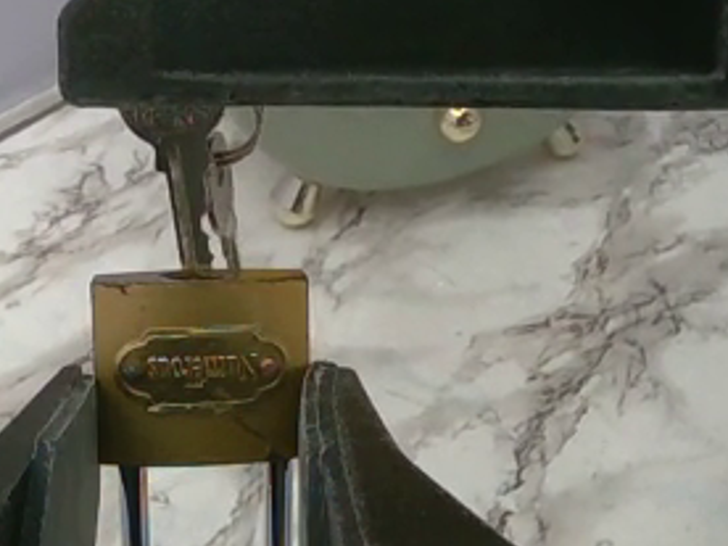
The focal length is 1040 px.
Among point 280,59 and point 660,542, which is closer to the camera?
point 280,59

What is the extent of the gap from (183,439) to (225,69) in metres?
0.047

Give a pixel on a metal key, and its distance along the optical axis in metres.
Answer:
[196, 183], 0.144 metres

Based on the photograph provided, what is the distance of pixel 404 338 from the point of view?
18.37 inches

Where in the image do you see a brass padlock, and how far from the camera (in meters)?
(204, 370), 0.138 meters

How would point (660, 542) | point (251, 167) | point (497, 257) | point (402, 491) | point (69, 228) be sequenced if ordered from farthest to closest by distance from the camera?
1. point (251, 167)
2. point (69, 228)
3. point (497, 257)
4. point (660, 542)
5. point (402, 491)

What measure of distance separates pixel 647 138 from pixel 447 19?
487 mm

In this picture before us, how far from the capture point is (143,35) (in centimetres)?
12.8

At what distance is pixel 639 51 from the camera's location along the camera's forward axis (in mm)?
126

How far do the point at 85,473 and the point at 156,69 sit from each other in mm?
51

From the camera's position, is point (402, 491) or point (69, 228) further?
point (69, 228)

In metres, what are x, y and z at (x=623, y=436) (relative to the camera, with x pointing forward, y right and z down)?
(0.420, 0.101, 0.064)

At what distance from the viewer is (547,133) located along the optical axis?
54.1cm

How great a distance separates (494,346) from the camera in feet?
1.515

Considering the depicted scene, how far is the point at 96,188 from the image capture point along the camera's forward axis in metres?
0.574

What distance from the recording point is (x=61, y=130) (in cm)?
62.8

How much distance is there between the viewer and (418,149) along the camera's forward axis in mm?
511

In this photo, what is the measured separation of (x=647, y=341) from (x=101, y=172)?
31.3 centimetres

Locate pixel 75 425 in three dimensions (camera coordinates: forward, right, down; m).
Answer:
(0.117, -0.034, 0.018)
